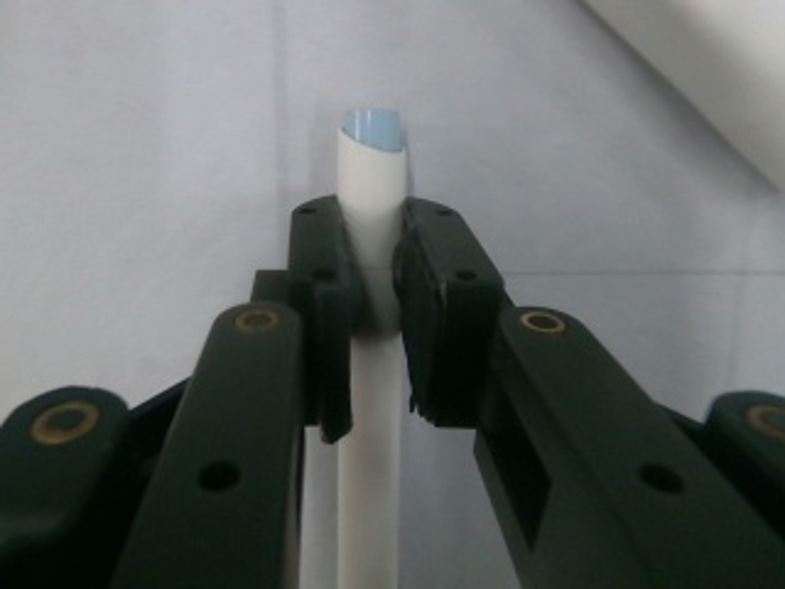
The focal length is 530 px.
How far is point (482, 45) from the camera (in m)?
0.10
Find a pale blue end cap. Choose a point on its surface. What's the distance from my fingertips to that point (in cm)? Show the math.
Where the fingertips would meet: pixel (357, 271), depth ≈ 10.8 cm
Pale blue end cap: pixel (371, 126), depth ≈ 10.0 cm
Forward = object depth - fingertip depth = 10.0 - 10.8 = -0.8 cm
Right of the fingertips ≈ 0.2 cm
Down from the fingertips ≈ -2.7 cm
Distance = √(forward² + right² + down²) = √((-0.8)² + 0.2² + (-2.7)²) = 2.8 cm
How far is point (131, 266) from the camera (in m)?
0.11
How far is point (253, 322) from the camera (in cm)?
8.0
